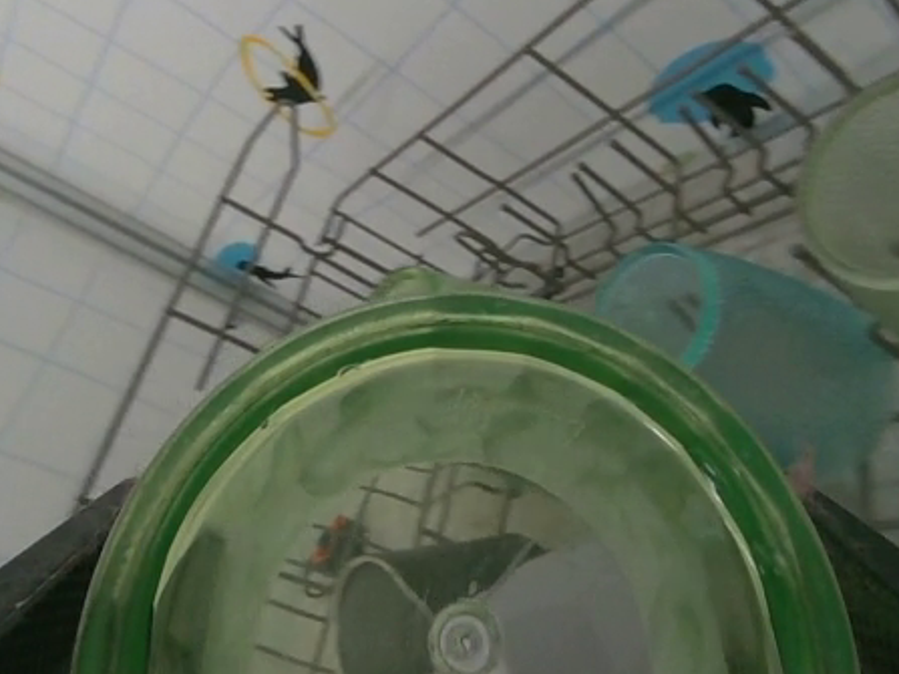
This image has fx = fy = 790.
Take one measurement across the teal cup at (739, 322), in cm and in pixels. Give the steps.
True size ≈ 10.7 cm
Edges: (646, 246), (877, 434)
Size in pixels = sqrt((877 - 646)^2 + (434 - 246)^2) = 298 px
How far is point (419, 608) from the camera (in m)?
0.068
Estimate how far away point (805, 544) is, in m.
0.076
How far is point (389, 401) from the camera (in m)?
0.074
